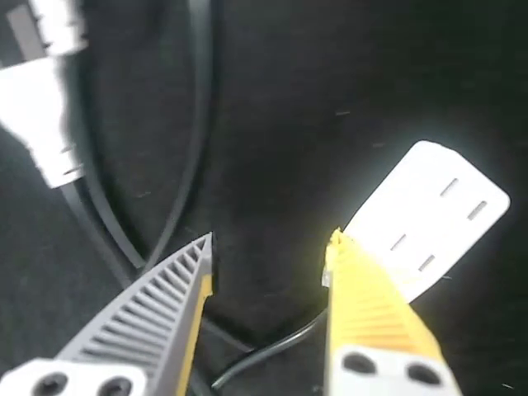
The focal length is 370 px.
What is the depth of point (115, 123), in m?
0.125
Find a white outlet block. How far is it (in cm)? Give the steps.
Location: (421, 216)
Edge pixels: (381, 259), (472, 166)
Span in pixels = sqrt((472 - 381)^2 + (259 - 166)^2) = 130 px
True span ≈ 4.2 cm
Depth = focal length * true span / span in pixels = 370 * 4.2 / 130 = 12.0 cm
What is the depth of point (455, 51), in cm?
11.8
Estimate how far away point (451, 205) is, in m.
0.126
